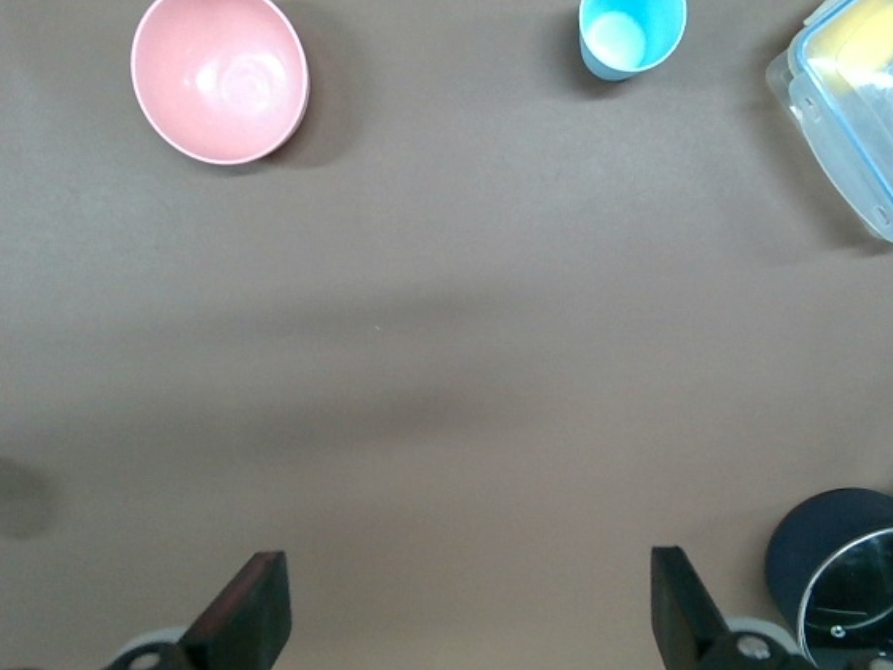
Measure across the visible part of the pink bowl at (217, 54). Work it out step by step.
Actual size ≈ 13.3 cm
Edges: (137, 98), (300, 44)
Apparent size = √((300 − 137)² + (98 − 44)²) = 172 px
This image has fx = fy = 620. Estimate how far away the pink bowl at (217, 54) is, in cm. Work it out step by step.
Depth = focal length × actual size ÷ apparent size = 620 × 13.3 ÷ 172 = 47.9 cm
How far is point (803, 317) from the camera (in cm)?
55.5
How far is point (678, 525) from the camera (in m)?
0.59
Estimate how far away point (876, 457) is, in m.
0.58
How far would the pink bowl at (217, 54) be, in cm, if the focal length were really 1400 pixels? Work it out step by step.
Depth = focal length × actual size ÷ apparent size = 1400 × 13.3 ÷ 172 = 108.3 cm
